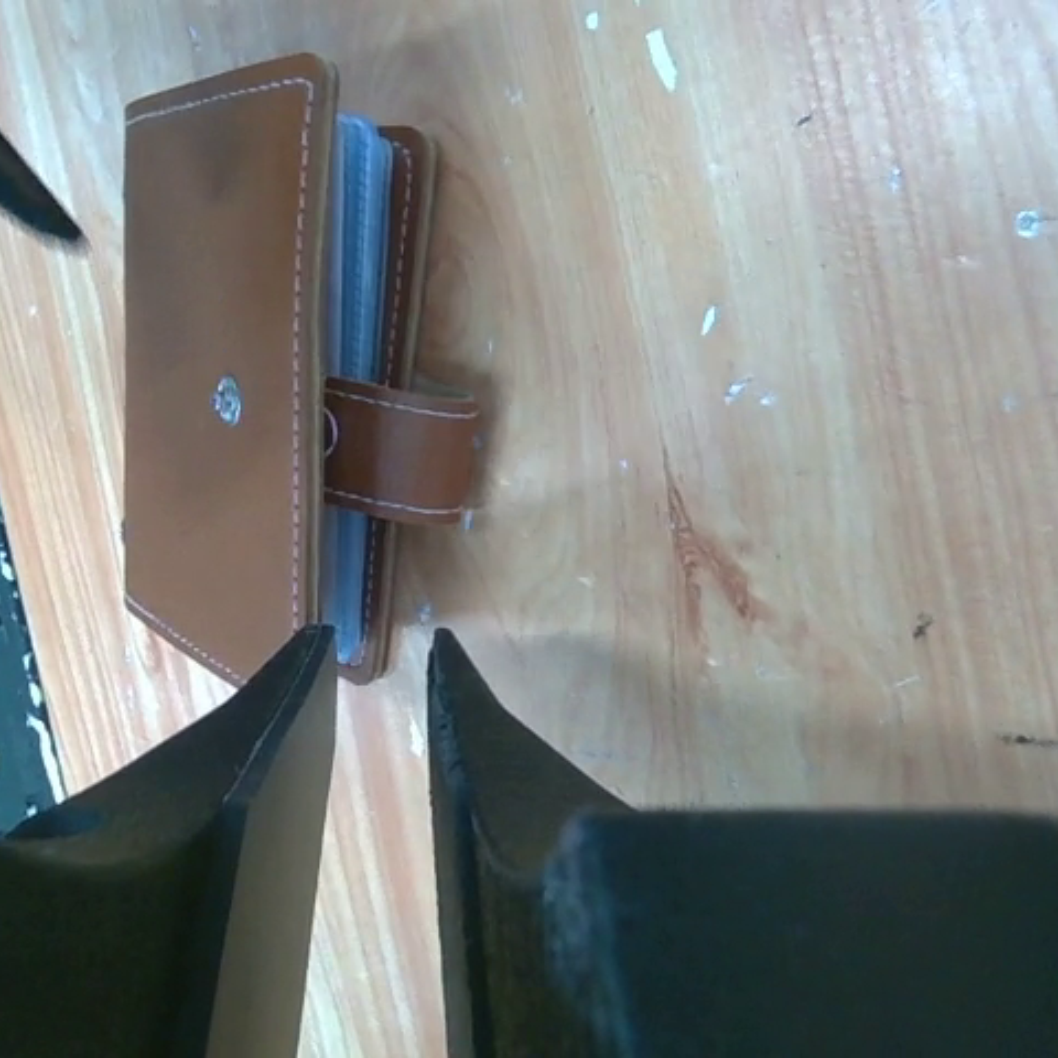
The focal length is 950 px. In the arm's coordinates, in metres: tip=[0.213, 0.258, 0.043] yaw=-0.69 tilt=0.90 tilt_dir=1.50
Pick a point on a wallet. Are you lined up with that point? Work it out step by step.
Wallet: pixel (294, 452)
Going straight down, the gripper lands at: (474, 609)
Gap right in the image: about -0.015 m
Gap up in the image: about 0.031 m
Image right, in the arm's axes = (cos(yaw), sin(yaw)) = (cos(-0.69), sin(-0.69)) = (0.771, -0.637)
Image up, in the arm's axes = (-sin(yaw), cos(yaw)) = (0.637, 0.771)
Move = gap right * image right + gap up * image up = -0.015 * (0.771, -0.637) + 0.031 * (0.637, 0.771) = (0.008, 0.033) m
New position = tip + move = (0.213, 0.258) + (0.008, 0.033) = (0.221, 0.291) m
Distance to move = sqrt(0.008^2 + 0.033^2) = 0.034 m
Lined up (within 0.02 m)? 0.034 >= 0.02, so no
